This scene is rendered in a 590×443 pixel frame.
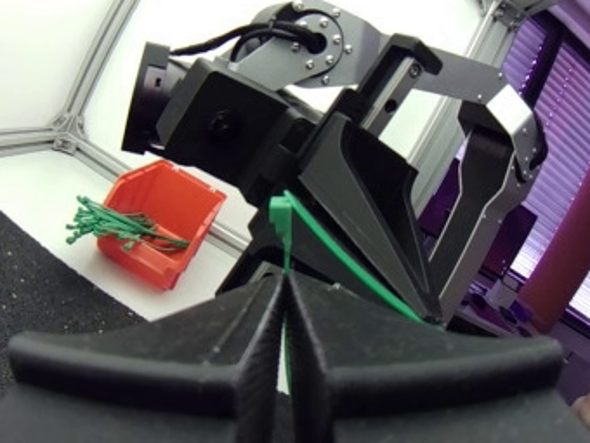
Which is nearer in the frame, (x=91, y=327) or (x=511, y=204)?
(x=511, y=204)

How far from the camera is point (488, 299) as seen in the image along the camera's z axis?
1.822 meters

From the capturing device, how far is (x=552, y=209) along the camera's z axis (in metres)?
2.488

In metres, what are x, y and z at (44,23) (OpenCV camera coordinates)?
(-0.459, -0.347, 0.542)

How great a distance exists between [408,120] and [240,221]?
1.347 feet

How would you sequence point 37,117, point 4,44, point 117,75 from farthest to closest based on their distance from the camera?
1. point 117,75
2. point 37,117
3. point 4,44

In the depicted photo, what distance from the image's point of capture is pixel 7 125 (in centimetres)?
60.3

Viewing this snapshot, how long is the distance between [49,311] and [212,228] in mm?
456

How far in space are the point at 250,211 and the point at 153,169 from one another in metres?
0.241

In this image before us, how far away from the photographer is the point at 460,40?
717 mm

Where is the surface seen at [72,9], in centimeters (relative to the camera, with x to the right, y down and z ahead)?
(-43.6, -40.0, 59.3)

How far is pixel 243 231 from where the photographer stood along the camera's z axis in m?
0.827

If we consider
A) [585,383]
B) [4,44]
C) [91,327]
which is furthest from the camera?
[585,383]

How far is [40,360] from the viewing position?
4.1cm

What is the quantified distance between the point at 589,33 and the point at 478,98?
108.47 inches

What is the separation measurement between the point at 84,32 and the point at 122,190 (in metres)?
0.422

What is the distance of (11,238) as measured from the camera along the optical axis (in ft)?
1.355

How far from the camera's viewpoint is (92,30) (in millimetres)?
696

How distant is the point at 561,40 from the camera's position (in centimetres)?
212.9

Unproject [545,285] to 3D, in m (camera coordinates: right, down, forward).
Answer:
(1.479, 0.421, 1.976)

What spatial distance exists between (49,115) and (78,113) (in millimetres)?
72

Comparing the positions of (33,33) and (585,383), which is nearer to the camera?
(33,33)

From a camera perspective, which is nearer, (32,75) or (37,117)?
(32,75)
